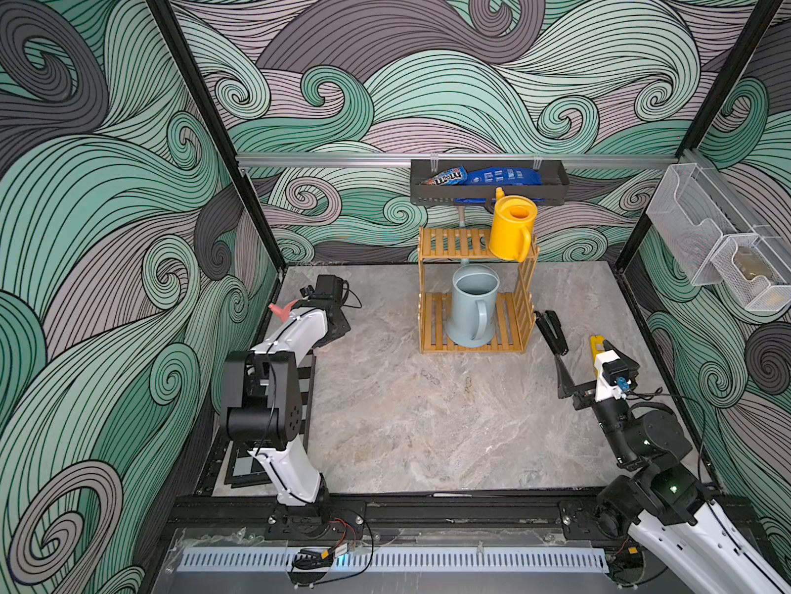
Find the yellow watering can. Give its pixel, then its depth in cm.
(509, 239), 79.2 cm
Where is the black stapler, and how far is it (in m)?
(549, 325), 1.054 m
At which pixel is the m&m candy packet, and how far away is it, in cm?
(457, 176), 93.1 cm
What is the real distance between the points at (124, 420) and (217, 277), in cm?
39.4
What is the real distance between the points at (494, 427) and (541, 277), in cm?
54.6
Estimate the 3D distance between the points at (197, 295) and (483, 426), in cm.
75.2
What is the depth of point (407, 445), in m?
0.851
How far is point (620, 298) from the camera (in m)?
1.150
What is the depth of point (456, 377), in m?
0.965
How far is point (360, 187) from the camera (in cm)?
105.1
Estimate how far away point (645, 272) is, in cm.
115.1
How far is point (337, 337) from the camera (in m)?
0.879
